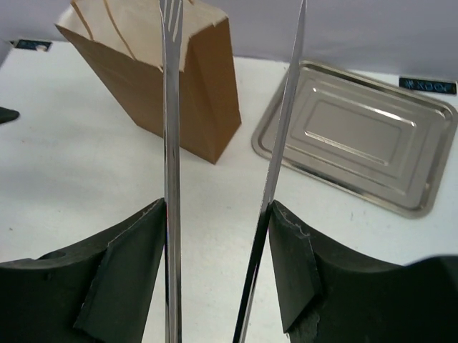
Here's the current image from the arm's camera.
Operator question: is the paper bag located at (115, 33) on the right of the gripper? Nope
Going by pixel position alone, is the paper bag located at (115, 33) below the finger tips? Nope
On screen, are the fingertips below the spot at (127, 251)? Nope
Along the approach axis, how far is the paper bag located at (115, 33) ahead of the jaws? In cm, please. 29 cm
